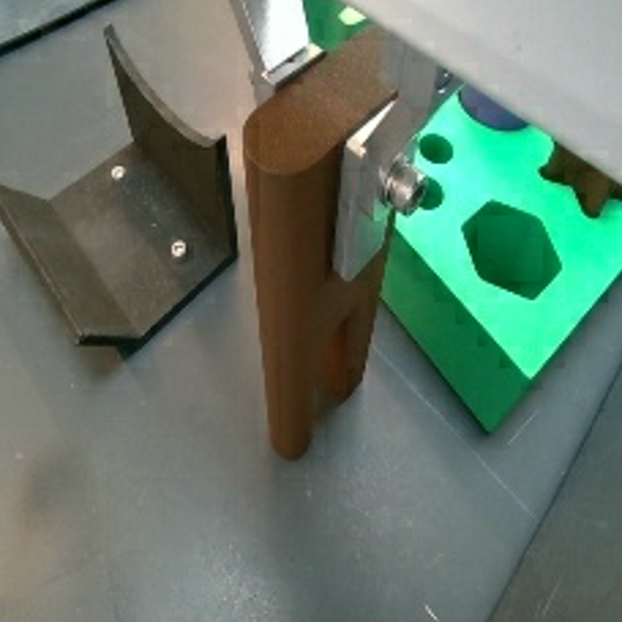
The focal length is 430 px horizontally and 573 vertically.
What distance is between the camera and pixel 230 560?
0.679 feet

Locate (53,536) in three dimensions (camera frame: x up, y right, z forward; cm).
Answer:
(-8.4, -12.8, 20.6)

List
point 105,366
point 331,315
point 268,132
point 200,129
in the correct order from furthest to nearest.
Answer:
1. point 200,129
2. point 105,366
3. point 331,315
4. point 268,132

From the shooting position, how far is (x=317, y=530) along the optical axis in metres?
0.215

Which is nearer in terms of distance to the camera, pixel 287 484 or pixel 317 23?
pixel 287 484

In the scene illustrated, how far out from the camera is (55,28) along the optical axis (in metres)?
0.400

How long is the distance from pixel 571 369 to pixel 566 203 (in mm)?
75

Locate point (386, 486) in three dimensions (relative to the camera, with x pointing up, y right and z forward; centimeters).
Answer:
(-6.9, 3.9, 22.6)

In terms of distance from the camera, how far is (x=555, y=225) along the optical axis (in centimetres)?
24.4

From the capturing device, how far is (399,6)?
0.243ft

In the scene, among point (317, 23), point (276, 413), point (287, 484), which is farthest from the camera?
point (317, 23)

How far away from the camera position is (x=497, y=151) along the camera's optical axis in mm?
269

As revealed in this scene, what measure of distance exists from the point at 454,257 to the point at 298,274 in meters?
0.123

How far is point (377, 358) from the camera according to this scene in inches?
10.22

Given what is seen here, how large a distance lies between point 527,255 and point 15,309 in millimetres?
318

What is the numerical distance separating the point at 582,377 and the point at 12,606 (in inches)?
12.49

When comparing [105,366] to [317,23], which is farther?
[317,23]

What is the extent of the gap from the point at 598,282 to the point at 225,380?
206 mm

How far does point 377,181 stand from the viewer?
0.120m

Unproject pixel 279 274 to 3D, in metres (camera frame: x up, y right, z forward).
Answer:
(0.009, -0.010, 0.137)

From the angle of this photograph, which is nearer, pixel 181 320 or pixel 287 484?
pixel 287 484

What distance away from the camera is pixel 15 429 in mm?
228

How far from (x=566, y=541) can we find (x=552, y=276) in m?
0.103
